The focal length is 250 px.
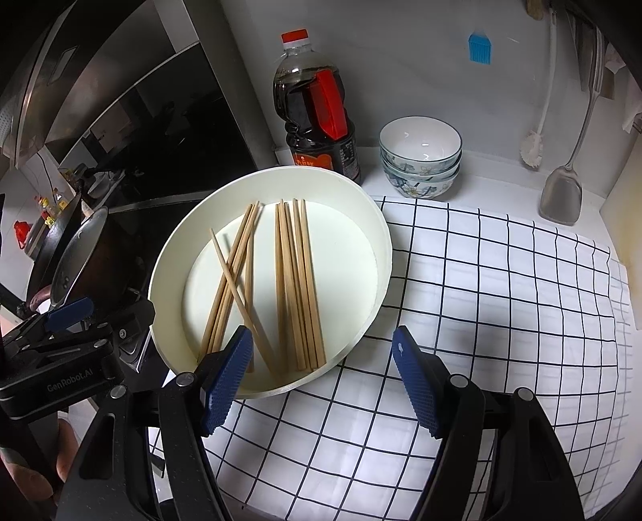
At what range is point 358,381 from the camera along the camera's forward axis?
235 millimetres

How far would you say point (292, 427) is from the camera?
221mm

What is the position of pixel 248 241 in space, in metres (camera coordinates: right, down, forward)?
(-0.100, -0.043, 0.325)

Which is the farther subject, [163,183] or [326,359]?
[163,183]

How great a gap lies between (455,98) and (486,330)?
0.33 m

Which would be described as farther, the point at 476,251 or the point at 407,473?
the point at 476,251

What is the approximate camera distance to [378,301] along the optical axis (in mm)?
193

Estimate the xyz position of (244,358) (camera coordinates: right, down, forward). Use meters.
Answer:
(-0.036, 0.040, 0.106)

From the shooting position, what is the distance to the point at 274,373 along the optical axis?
0.23 meters

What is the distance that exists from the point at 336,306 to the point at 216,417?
0.644 ft

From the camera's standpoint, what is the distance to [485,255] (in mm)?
272

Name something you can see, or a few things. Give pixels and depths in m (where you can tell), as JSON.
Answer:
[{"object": "white checked cloth", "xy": [501, 301], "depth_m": 0.242}, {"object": "dark sauce bottle", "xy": [317, 108], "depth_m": 0.258}, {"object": "metal spatula", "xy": [561, 192]}]

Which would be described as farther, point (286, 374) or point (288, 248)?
point (288, 248)

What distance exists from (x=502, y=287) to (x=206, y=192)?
0.55 m

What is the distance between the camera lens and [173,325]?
265mm

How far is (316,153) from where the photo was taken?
303 mm

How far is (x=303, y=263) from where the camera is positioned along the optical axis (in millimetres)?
292

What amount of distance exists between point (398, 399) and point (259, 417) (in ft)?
0.49
